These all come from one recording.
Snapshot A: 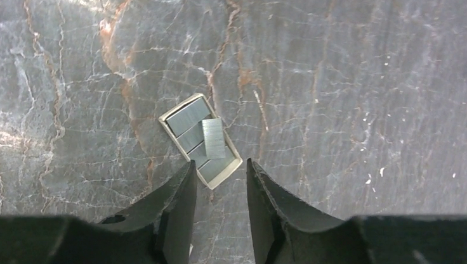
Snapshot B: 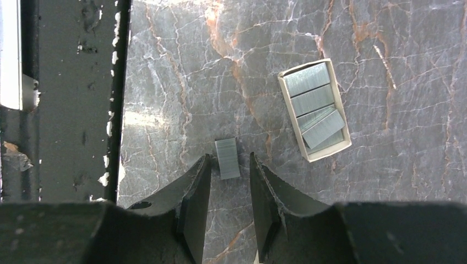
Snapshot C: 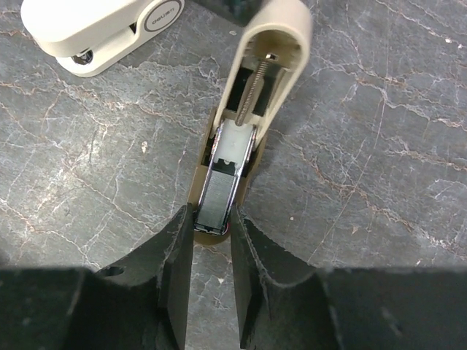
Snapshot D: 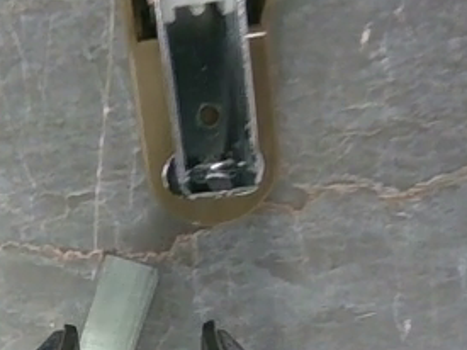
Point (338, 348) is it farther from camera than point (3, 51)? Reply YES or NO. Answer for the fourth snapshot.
YES

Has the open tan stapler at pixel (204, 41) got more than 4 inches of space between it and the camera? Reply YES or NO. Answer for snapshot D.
YES

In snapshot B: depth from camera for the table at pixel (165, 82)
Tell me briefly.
Close to 5.5 inches.

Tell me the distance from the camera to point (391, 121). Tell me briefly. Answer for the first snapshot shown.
Around 12.0 inches.

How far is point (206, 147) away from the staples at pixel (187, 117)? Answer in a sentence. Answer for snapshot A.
It's about 1.0 inches.

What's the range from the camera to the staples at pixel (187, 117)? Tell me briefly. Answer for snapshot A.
Maybe 6.5 inches.

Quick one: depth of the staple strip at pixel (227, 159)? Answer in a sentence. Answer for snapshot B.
I'd say 6.0 inches.

